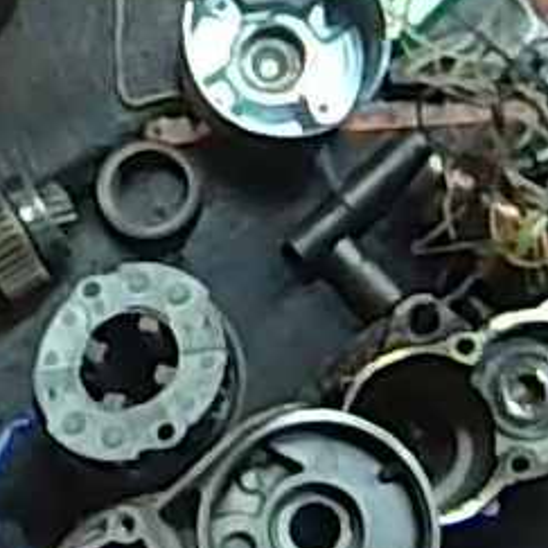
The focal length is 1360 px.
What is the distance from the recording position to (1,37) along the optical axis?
0.67 metres

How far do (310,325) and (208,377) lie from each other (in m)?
0.16

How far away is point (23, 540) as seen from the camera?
1.899ft

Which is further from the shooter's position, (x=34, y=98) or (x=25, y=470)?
(x=34, y=98)

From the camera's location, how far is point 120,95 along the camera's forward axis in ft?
2.19

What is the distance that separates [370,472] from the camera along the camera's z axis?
1.724 feet

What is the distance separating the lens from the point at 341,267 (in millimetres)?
653

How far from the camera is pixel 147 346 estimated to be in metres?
0.53

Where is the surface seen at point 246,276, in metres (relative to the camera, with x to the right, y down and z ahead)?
(-0.013, 0.001, 0.666)

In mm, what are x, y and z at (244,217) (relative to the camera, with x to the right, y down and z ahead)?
(-14, -27, 667)

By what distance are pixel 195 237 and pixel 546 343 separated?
0.17 metres

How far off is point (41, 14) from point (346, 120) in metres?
0.16

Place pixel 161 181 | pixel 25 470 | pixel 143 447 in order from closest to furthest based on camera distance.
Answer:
pixel 143 447 → pixel 25 470 → pixel 161 181

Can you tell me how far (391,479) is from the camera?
0.53m

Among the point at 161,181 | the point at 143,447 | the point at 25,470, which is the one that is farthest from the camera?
the point at 161,181

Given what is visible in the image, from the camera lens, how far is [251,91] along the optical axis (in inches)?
26.10

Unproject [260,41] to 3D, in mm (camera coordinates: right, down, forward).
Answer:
(-7, -112, 675)

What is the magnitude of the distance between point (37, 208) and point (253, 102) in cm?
11.7

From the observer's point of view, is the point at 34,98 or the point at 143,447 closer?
the point at 143,447

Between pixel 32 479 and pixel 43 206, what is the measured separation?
0.13m

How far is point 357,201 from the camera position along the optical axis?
66.9 centimetres

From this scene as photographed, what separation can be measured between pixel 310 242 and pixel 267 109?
69 millimetres

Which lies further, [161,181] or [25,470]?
[161,181]
